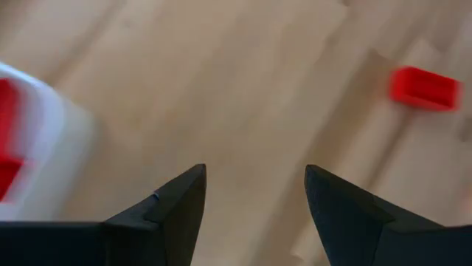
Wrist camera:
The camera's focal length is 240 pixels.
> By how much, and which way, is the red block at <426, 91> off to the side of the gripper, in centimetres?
Looks like 18.4 centimetres right.
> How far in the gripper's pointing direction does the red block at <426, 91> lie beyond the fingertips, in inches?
5.8 inches.
